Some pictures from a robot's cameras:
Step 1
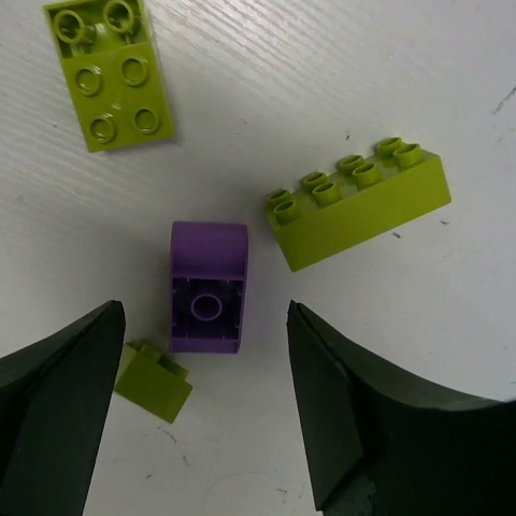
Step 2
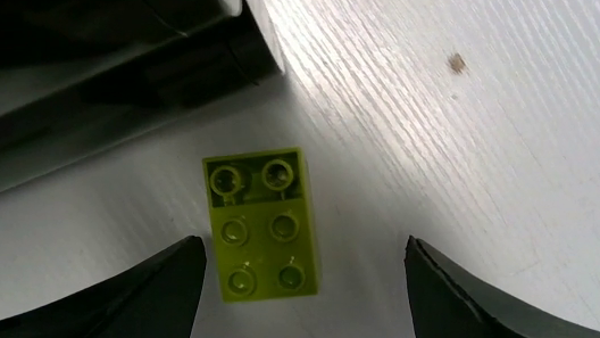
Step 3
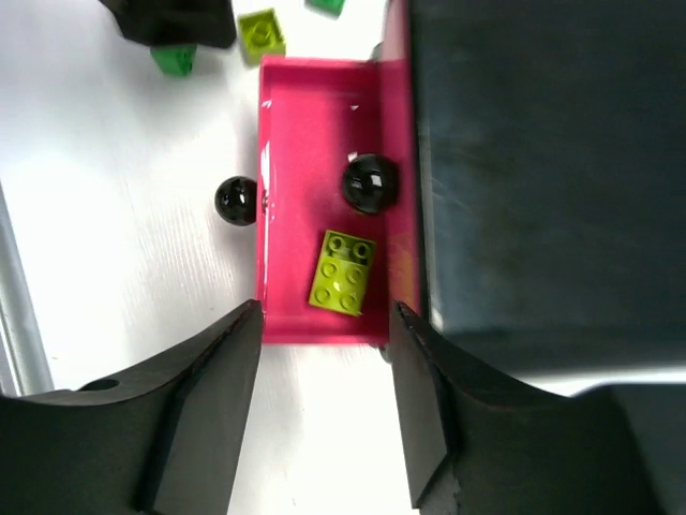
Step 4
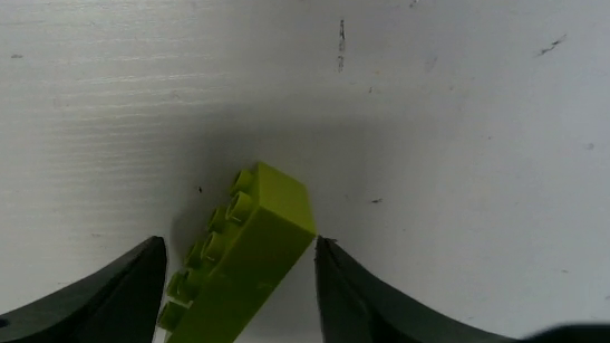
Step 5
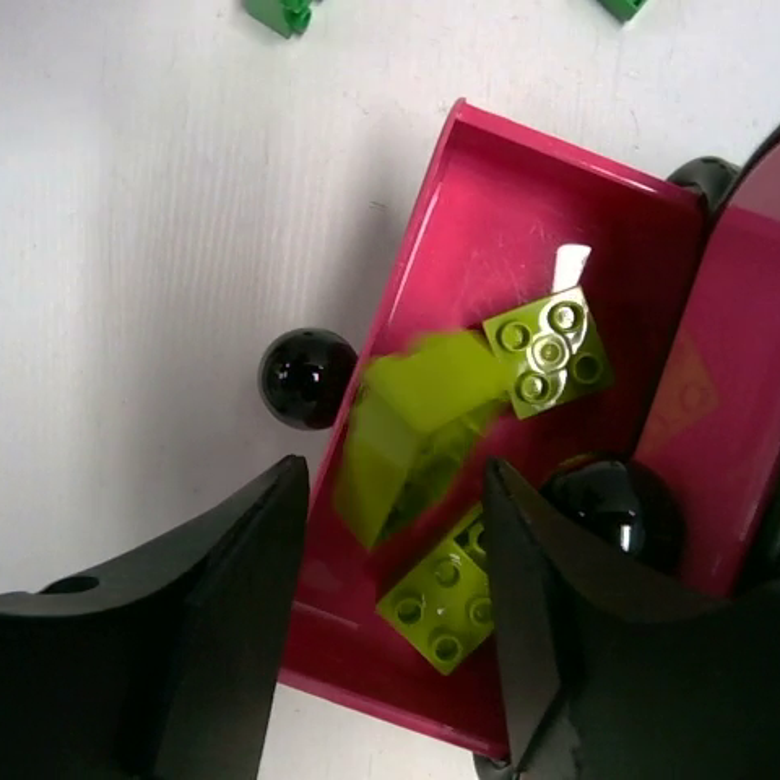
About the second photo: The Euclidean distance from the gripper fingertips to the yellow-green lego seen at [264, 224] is 1.9 centimetres.
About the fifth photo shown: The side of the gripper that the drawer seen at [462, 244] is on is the right.
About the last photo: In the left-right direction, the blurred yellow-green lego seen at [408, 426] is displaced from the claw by 0.3 centimetres right.
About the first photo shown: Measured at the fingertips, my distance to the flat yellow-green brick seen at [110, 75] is 8.6 centimetres.
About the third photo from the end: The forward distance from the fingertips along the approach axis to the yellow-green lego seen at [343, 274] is 7.8 centimetres.
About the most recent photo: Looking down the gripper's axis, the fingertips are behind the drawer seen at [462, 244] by 8.1 centimetres.
